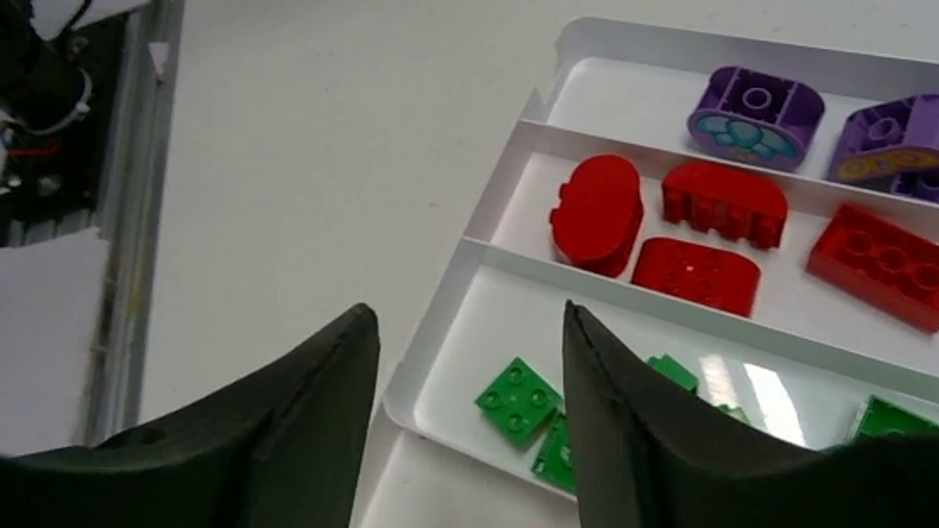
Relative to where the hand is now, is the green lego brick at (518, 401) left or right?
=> right
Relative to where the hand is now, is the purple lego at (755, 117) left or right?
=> right
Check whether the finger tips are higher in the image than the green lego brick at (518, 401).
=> Yes
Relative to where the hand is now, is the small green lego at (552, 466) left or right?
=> right
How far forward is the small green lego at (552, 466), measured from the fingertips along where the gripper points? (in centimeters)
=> 3.6
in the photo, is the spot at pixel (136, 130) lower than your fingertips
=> No
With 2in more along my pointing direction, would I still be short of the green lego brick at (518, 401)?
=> Yes
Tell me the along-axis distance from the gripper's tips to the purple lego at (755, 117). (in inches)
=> 7.3
